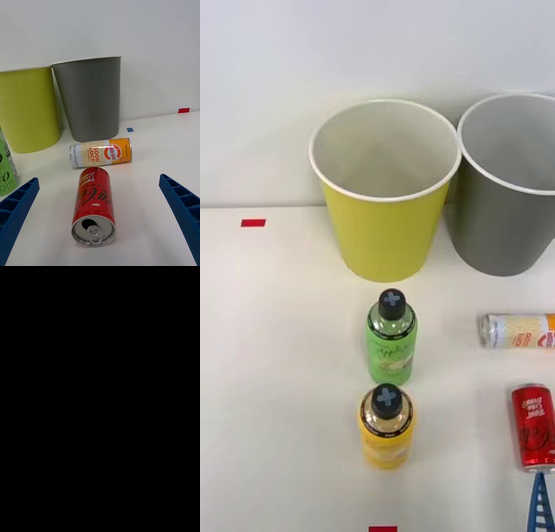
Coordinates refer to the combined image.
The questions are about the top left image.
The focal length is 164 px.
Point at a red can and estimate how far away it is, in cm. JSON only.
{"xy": [93, 205], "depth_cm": 19.5}
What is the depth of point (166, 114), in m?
0.64
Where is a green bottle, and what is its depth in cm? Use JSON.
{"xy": [6, 168], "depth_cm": 30.6}
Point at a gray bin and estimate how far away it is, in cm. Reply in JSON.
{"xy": [90, 97], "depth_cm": 43.1}
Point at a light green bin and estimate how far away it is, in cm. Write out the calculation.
Pixel: (28, 110)
Opposite edges: (25, 69), (34, 152)
Apparent span = √((34 − 25)² + (152 − 69)²) = 83 px
Actual span ≈ 22.8 cm
Depth = focal length × actual span / apparent span = 164 × 22.8 / 83 = 45.1 cm
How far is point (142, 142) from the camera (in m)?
0.46
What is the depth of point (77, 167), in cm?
37.3
